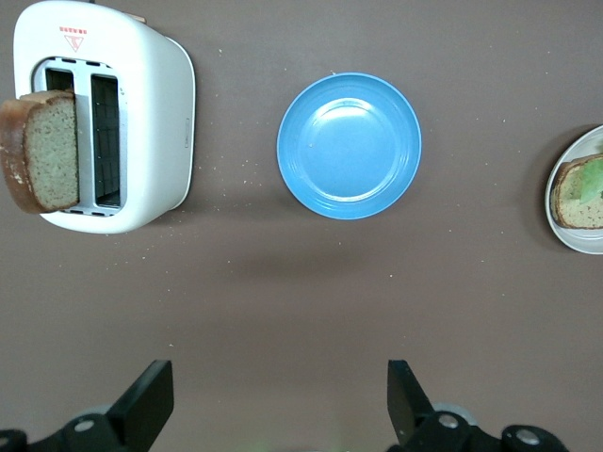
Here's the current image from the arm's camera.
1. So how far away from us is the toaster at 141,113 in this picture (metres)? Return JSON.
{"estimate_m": 0.354}
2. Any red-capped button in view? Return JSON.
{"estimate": false}
